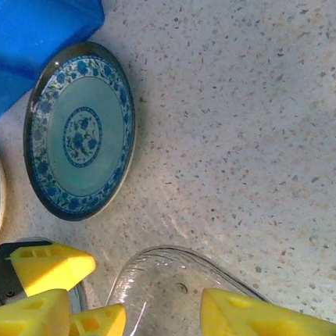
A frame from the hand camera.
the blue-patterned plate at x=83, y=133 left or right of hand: left
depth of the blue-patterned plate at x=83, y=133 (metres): 0.271
